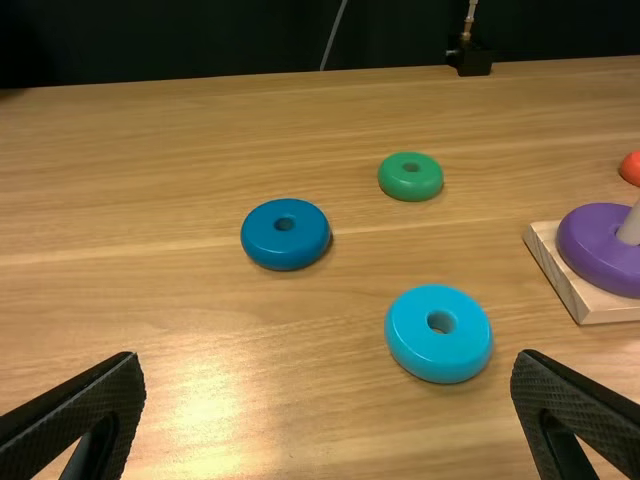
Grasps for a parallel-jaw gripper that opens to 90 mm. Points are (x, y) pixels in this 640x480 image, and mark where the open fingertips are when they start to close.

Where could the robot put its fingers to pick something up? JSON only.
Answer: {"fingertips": [[228, 245], [343, 233]]}

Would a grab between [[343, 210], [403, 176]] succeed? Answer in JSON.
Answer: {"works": false, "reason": "finger_hits_object"}

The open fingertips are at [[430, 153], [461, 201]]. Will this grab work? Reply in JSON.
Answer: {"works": false, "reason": "slips"}

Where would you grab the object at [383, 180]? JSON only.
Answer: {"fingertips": [[366, 176], [453, 187]]}

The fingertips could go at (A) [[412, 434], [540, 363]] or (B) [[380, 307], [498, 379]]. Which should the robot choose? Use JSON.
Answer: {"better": "B", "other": "misses"}

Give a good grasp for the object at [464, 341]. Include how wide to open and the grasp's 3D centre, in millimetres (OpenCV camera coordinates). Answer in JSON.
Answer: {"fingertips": [[370, 315], [506, 366]], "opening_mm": 83, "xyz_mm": [67, 61, 235]}

